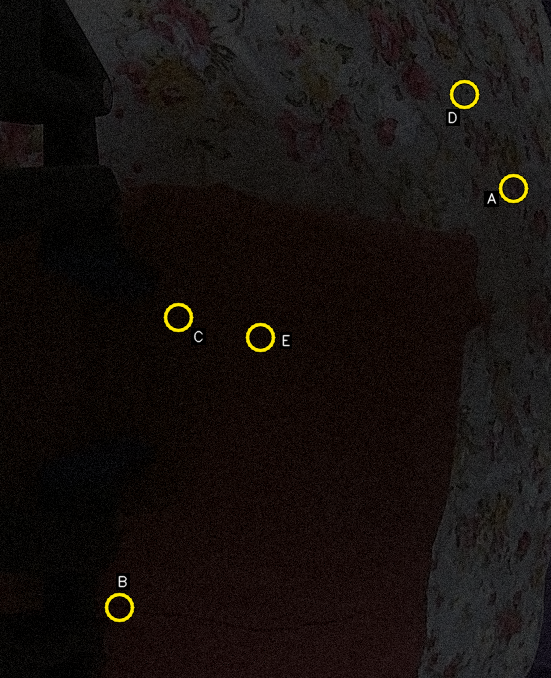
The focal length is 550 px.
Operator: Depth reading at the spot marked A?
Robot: approx. 13.3 inches
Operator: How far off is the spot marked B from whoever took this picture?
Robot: approx. 5.6 inches
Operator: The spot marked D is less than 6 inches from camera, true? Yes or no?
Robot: no
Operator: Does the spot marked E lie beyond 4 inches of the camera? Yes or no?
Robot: yes
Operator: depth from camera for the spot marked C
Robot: approx. 5.8 inches
